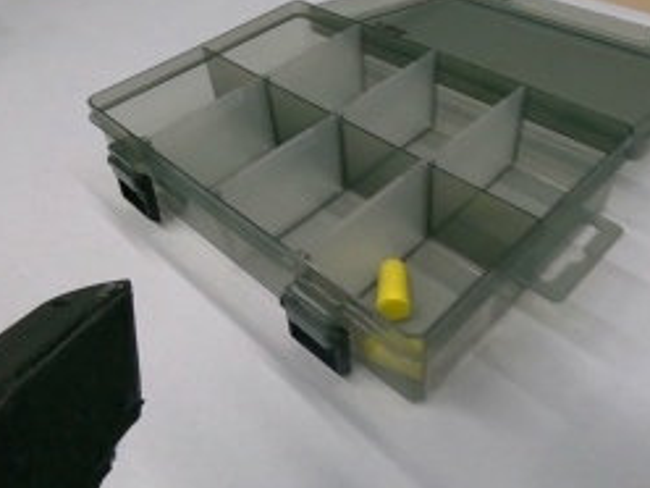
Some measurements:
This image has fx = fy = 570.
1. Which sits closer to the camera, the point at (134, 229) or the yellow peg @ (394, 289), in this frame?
the yellow peg @ (394, 289)
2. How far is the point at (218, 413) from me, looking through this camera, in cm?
19.2 cm
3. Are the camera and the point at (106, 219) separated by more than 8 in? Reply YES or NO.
YES
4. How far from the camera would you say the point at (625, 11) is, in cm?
35.9 cm
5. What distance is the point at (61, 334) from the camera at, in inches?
2.8 in
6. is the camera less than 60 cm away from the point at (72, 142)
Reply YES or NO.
YES
